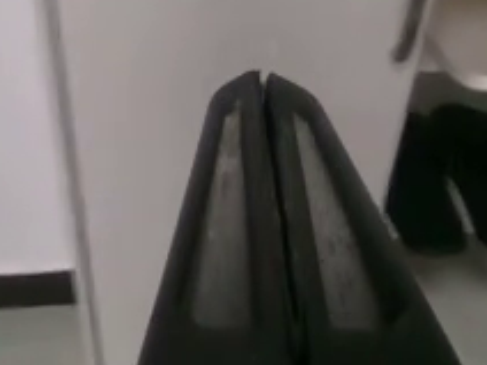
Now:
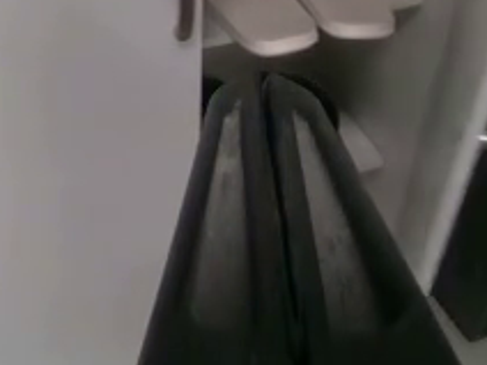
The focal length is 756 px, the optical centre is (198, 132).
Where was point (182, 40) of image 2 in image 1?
[398, 61]
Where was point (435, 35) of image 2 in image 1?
out of view
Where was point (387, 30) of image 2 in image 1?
out of view
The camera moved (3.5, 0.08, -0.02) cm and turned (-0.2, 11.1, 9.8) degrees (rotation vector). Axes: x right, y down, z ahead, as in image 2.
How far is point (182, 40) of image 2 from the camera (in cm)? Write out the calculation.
Same point in image 1: (398, 61)
Lens distortion: small
Corrected for the turn = (398, 61) rotated by (0.2, -11.1, -9.8) degrees = (233, 41)
Shift in x = 233 − 182 = 51 px
Pixels from centre = 233 − 198 = 35 px
Depth = (focal length × move right − pixels from centre × move ahead) / shift = (756 × 3.5 − 35 × (-0.02)) / 51 = (2646 − (-0.7)) / 51 = 2646.7 / 51 = 51.9 cm
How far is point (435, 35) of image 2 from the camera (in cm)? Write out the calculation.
Same point in image 1: out of view, so can't triangulate
Depth ≈ 66.2 cm
